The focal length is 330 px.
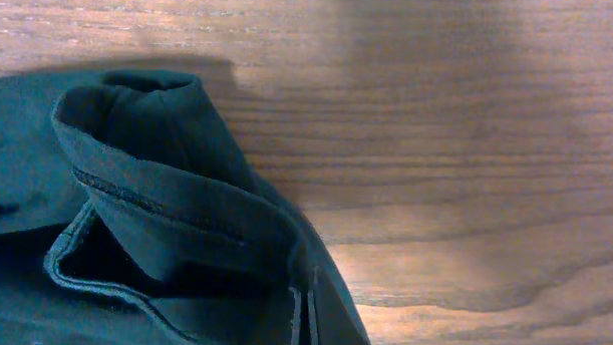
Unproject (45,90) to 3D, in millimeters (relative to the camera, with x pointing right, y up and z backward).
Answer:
(-113, 35, -139)

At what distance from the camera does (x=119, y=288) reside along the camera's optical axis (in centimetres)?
13.6

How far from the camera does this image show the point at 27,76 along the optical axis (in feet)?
0.459

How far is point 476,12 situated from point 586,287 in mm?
148

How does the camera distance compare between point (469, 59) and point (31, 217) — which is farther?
point (469, 59)

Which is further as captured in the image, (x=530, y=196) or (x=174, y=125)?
(x=530, y=196)

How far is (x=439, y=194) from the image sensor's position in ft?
0.513

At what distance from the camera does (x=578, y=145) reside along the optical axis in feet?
0.537

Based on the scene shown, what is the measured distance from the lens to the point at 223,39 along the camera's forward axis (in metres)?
0.149

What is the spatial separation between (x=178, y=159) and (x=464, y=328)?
15.5 cm

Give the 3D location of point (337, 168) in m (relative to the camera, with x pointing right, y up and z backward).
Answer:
(0.015, 0.002, -0.152)

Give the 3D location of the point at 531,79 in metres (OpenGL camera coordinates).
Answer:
(0.113, 0.047, -0.162)

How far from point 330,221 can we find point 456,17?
0.118 m

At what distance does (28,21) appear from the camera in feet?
0.465

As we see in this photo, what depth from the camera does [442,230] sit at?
0.512 feet

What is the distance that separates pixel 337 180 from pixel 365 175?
1.4 cm

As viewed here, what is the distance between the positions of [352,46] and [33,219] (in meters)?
0.161

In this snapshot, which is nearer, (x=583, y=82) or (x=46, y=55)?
(x=46, y=55)

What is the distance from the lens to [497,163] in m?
0.159

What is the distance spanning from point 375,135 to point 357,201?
0.105ft

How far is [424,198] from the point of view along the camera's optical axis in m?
0.156
